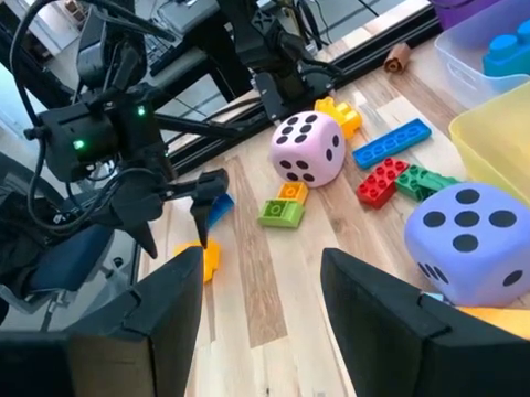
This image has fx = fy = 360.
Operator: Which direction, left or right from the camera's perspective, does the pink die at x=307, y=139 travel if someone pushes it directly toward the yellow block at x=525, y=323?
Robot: Right
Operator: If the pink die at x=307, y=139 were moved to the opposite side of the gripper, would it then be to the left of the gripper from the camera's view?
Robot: Yes
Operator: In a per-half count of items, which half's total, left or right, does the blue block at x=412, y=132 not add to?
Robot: Left
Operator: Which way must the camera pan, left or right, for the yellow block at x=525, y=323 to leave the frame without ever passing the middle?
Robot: Left
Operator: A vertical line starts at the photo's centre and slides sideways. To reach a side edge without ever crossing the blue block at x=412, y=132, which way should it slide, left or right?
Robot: Left
